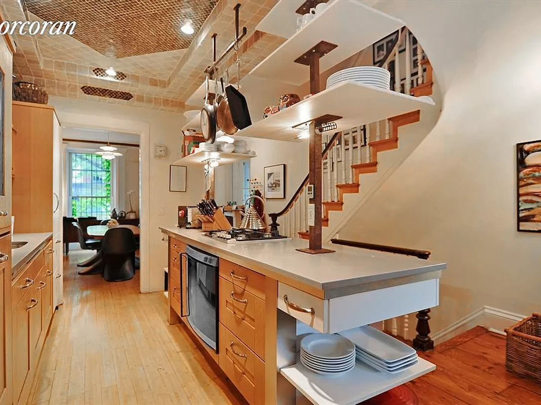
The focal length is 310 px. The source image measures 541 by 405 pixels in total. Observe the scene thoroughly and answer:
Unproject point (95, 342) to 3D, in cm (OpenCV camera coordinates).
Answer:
(-157, 126, 281)

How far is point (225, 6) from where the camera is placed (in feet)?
7.62

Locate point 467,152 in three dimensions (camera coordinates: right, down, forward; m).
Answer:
(1.95, -0.49, 3.09)

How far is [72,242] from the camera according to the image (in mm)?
7774

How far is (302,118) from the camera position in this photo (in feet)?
5.76

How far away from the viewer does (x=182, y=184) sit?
4.76 meters

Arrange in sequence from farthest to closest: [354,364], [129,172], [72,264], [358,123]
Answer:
[129,172], [72,264], [358,123], [354,364]

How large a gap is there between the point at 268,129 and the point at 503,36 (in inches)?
78.5

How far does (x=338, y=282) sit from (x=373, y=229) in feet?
10.0

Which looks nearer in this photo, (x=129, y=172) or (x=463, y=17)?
(x=463, y=17)

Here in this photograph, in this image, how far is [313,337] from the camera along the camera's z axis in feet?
5.04

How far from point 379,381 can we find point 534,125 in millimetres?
2746

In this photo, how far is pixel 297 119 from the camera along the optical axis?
5.88 feet

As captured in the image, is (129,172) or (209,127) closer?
(209,127)

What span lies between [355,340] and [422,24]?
6.81 feet

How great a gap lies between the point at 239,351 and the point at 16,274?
47.3 inches

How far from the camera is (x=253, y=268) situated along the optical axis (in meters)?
1.55

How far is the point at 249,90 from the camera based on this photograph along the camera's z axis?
13.6ft

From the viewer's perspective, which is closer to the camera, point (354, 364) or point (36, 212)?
point (354, 364)

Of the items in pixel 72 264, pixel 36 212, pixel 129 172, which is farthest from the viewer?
pixel 129 172

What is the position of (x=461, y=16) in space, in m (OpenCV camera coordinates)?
(1.25, -1.22, 2.04)

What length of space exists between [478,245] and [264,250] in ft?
8.17

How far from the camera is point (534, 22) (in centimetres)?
232
